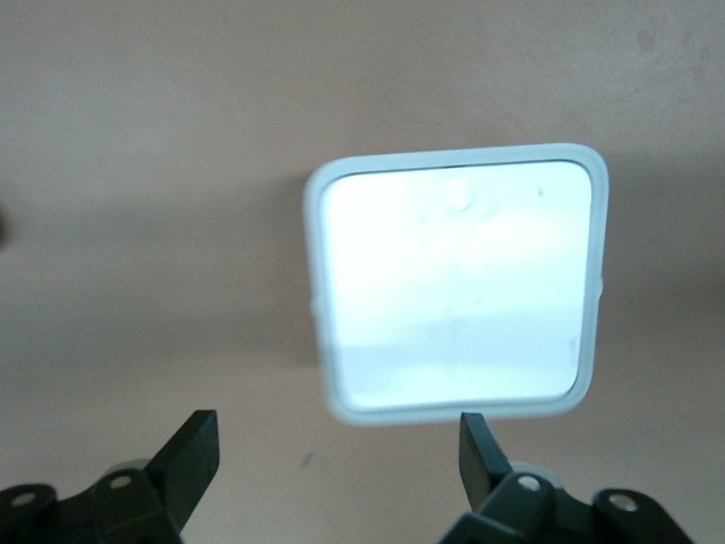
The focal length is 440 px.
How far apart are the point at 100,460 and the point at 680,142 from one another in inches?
21.92

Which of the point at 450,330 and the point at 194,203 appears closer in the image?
the point at 450,330

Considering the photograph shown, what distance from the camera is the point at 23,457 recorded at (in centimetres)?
40.8

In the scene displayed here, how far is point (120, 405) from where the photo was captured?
39.0 cm

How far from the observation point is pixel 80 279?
35.6 cm

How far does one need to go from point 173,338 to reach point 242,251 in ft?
0.329

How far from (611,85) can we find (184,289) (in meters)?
0.356

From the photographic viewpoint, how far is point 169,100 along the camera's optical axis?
1.034 feet

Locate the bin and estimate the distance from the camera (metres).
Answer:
[454,295], 0.234 metres

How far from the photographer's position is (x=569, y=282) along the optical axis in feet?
0.762

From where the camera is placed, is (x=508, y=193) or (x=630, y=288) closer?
(x=508, y=193)

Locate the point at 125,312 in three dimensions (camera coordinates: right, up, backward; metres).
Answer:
(-0.201, -0.029, -0.364)

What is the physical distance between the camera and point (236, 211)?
33.8 cm

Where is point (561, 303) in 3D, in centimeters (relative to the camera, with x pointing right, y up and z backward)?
(10.5, -1.4, -23.6)

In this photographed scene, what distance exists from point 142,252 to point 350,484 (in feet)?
0.912

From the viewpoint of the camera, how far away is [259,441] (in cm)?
39.9

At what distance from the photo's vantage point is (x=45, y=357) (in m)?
0.377

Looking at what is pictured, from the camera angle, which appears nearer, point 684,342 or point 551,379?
point 551,379
